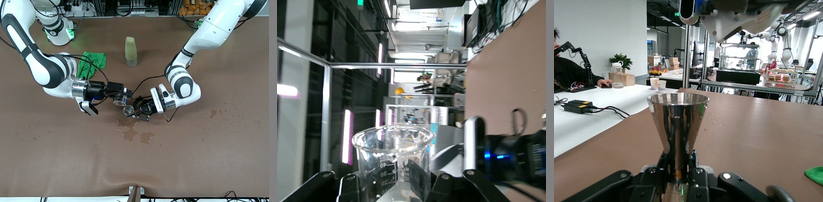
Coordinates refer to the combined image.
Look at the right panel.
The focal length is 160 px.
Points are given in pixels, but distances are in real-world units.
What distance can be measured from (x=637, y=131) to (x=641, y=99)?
0.476 m

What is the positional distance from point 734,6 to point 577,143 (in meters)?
0.575

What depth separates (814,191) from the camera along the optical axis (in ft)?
1.230

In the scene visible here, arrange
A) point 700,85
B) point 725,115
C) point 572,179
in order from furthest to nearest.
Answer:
point 700,85
point 725,115
point 572,179

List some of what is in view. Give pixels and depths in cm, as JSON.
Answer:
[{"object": "jigger", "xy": [678, 119], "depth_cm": 10.6}]

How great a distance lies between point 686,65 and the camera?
4.341 ft

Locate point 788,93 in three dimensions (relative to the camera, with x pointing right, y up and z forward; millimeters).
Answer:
(1027, 96, 1693)

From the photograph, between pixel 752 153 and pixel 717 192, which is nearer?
pixel 717 192

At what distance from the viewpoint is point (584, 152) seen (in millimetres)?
462

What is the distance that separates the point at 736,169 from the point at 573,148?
472 millimetres

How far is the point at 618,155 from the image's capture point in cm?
45.6

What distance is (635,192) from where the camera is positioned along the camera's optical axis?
88 mm

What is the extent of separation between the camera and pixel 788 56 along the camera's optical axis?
6.903 ft

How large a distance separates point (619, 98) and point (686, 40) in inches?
26.22

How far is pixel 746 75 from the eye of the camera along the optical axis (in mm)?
1825

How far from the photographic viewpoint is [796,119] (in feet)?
2.703

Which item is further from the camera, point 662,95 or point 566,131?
point 566,131

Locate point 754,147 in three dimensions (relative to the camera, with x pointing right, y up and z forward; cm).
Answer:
(21.5, -15.0, 54.1)
